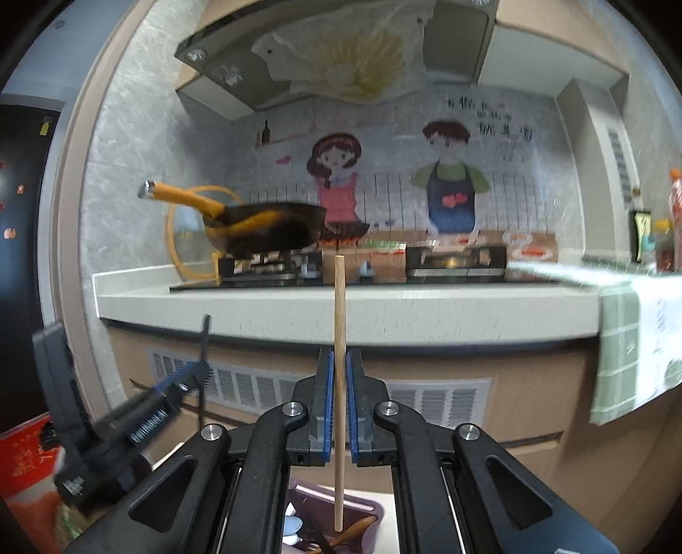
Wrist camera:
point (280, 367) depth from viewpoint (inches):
13
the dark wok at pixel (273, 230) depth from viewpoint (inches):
21
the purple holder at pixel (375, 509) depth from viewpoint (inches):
8
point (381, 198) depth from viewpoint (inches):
32
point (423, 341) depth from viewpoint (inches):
10
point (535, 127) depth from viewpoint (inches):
24
